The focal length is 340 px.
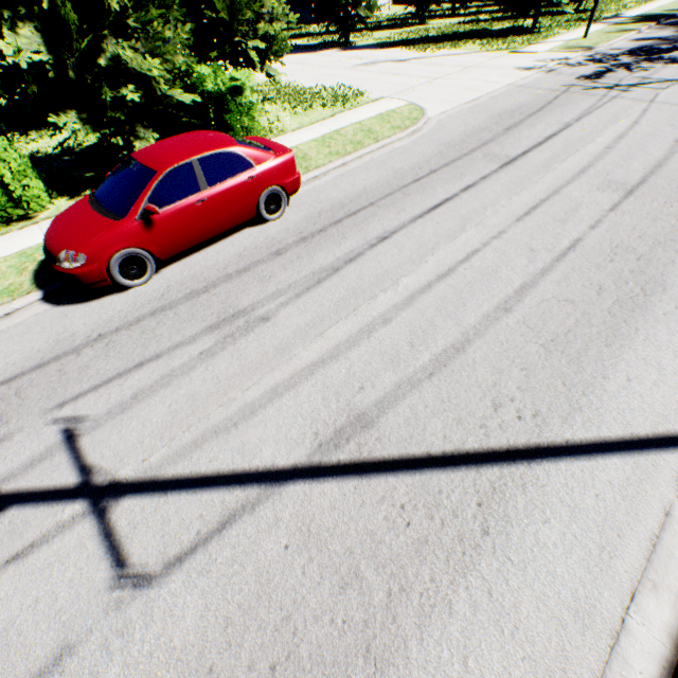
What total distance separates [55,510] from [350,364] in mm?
3554

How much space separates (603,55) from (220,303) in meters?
21.5

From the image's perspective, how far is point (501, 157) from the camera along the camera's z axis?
877 centimetres

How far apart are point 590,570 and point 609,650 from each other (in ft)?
1.68

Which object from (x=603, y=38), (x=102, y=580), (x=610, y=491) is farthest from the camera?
(x=603, y=38)

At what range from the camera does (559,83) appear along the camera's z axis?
13.1 metres

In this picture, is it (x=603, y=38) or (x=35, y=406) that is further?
(x=603, y=38)

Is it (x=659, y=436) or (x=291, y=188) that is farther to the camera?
(x=291, y=188)

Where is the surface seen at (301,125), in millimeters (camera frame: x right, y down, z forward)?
(-1326, -7527, 11953)

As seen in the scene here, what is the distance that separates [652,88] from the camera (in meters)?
11.8

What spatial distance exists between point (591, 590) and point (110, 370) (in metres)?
5.89

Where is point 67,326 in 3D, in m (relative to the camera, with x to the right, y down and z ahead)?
(-4.42, -0.20, 5.51)

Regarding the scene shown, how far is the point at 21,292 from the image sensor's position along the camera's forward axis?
6.07m

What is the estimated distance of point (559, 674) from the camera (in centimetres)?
247

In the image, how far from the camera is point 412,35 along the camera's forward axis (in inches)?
969

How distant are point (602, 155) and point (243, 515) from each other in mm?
10986

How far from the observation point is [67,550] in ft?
10.7

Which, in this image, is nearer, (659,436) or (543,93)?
(659,436)

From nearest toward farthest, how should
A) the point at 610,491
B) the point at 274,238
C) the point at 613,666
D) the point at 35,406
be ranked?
1. the point at 613,666
2. the point at 610,491
3. the point at 35,406
4. the point at 274,238

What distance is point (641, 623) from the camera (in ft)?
8.61

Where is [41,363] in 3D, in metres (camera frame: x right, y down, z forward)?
(-4.37, 0.37, 4.98)

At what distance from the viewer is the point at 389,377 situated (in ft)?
14.2

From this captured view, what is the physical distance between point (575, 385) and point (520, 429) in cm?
101
